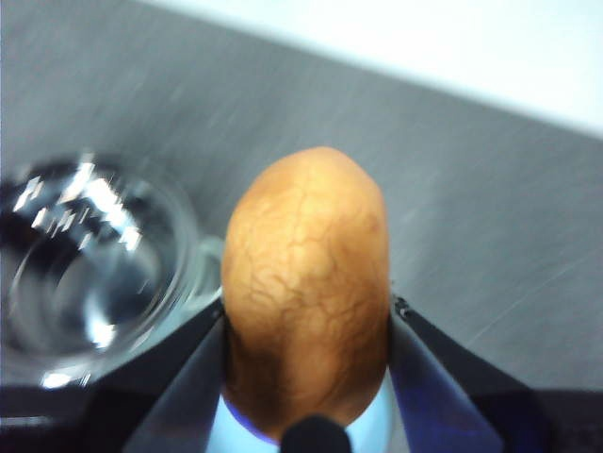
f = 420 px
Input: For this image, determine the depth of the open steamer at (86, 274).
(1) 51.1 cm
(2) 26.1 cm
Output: 1
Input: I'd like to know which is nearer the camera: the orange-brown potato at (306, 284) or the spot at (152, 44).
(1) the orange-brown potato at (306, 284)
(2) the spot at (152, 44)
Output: 1
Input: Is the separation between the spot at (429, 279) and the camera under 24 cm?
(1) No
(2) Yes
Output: 1
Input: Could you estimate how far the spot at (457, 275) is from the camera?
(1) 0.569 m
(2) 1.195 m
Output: 1
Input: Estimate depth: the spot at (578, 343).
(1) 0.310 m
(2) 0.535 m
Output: 2
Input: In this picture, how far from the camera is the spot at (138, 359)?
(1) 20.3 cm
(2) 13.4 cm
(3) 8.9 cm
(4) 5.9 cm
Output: 3
